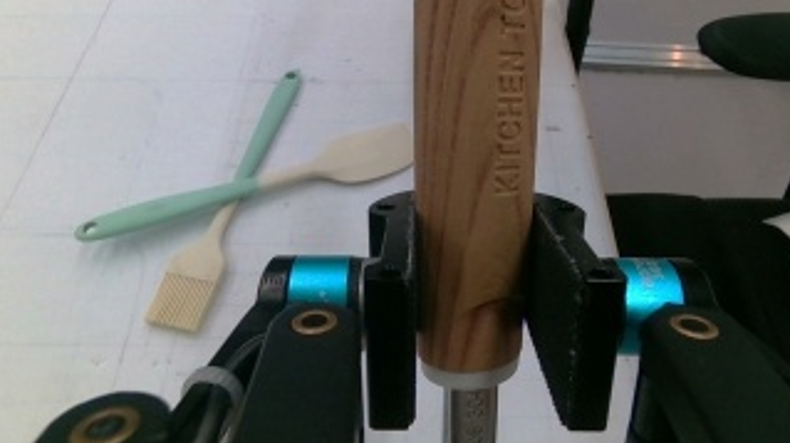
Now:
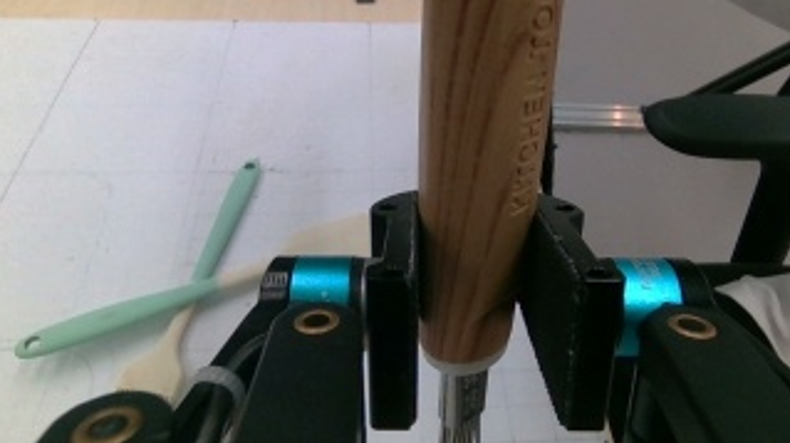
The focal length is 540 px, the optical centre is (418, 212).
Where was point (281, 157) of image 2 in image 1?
[321, 68]
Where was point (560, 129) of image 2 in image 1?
[611, 70]
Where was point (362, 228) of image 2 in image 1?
[400, 137]
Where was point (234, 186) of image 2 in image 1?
[275, 95]
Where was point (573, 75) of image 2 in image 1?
[629, 12]
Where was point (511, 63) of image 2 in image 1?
moved
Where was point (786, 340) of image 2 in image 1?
out of view
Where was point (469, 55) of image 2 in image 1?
moved
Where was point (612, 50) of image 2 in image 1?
out of view
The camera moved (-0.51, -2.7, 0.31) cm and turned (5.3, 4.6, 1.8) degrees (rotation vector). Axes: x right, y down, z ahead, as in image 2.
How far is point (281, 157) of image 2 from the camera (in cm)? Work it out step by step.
Same point in image 1: (321, 68)
Lens distortion: small
Without the rotation = (321, 68) rotated by (-5.3, -4.6, -1.8) degrees = (274, 122)
Disparity in y = 122 - 157 = -35 px
Pixels from centre = 122 - 212 = -90 px
Depth = (focal length * move down - pixels from centre * move ahead) / disparity = (540 * (-2.7) - (-90) * 0.31) / (-35) = (-1458 - (-27.9)) / (-35) = -1430.1 / (-35) = 40.9 cm
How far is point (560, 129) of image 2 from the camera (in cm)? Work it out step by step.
Same point in image 1: (611, 70)
Lens distortion: small
Without the rotation = (611, 70) rotated by (-5.3, -4.6, -1.8) degrees = (557, 120)
Disparity in y = 120 - 129 = -9 px, too small to triangulate
Estimated depth ≈ 133.4 cm
